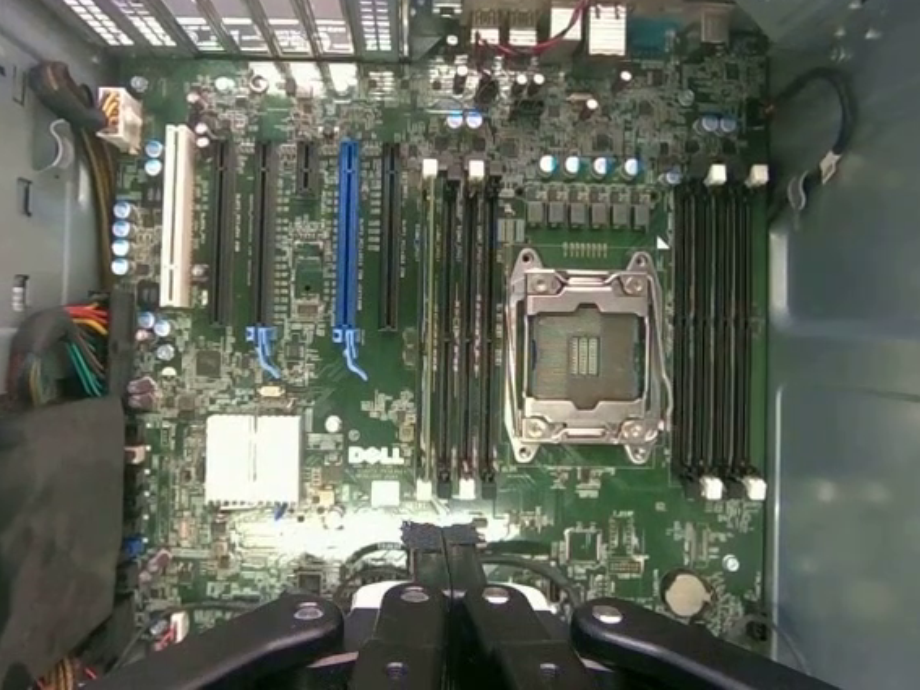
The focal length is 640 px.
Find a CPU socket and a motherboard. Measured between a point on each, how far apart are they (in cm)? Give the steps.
CPU socket: at (589, 382), depth ≈ 31.4 cm
Motherboard: at (451, 288), depth ≈ 31.6 cm
Offset across the image ≈ 8.2 cm
Depth offset = 31.6 - 31.4 = 0.2 cm
Straight-line distance = √(offset across the image² + depth offset²) = √(8.2² + 0.2²) = 8.2 cm
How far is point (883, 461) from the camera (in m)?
0.24
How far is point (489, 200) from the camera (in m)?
0.32
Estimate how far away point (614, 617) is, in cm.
9.3
